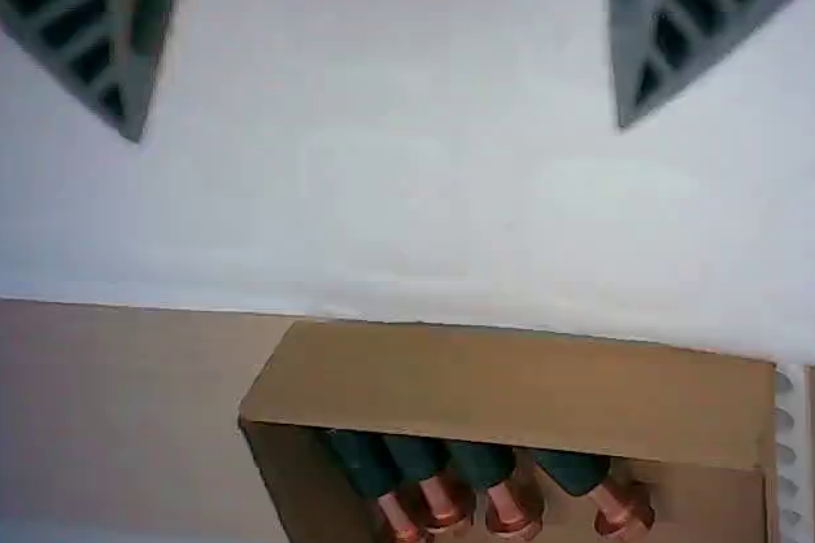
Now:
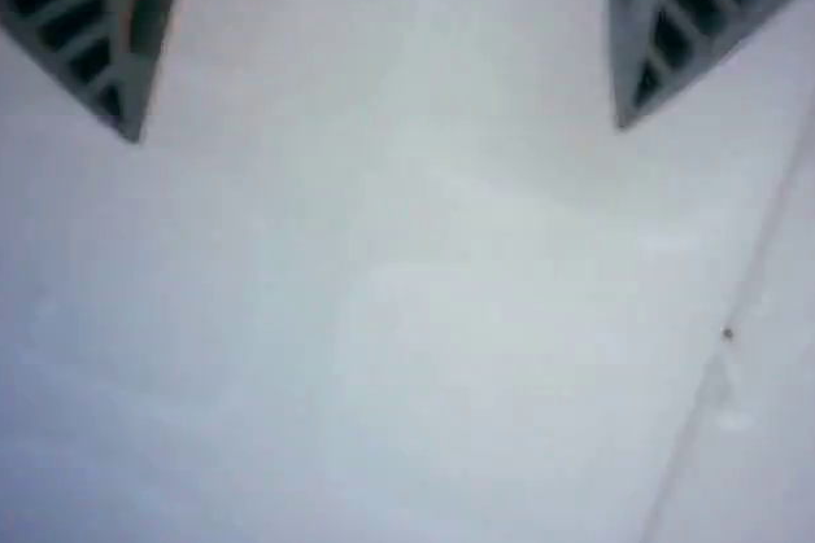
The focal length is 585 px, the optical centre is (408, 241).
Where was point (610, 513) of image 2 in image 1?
out of view
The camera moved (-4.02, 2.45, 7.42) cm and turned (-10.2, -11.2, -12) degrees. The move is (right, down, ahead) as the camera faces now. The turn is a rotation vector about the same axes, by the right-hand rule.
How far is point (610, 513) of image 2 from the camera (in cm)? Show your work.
In image 1: out of view, so can't triangulate
Estimated depth ≈ 16.3 cm
